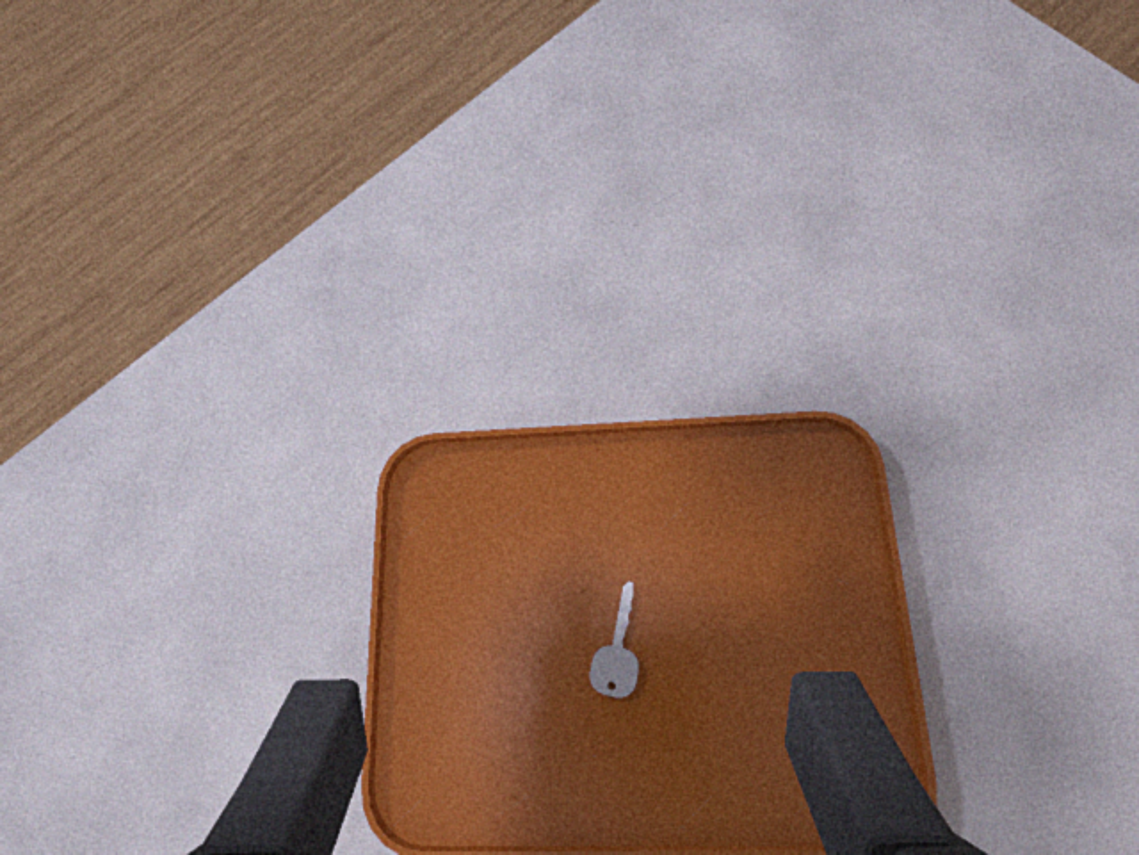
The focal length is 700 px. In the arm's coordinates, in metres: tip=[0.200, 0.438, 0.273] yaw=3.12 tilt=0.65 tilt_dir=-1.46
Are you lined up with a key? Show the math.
Key: at (616, 656)
Going straight down, the gripper lands at: (623, 662)
Error right in the picture ≈ -0.003 m
Error up in the picture ≈ 0.002 m
Picture right, in the arm's axes = (cos(yaw), sin(yaw)) = (cos(3.12), sin(3.12)) = (-1.000, 0.022)
Picture up, in the arm's axes = (-sin(yaw), cos(yaw)) = (-0.022, -1.000)
Move = error right × picture right + error up × picture up = -0.003 × (-1.000, 0.022) + 0.002 × (-0.022, -1.000) = (0.003, -0.002) m
New position = tip + move = (0.200, 0.438) + (0.003, -0.002) = (0.203, 0.436) m
Distance to move = √(0.003² + (-0.002)²) = 0.004 m
Lined up (within 0.02 m)? 0.004 < 0.02, so yes
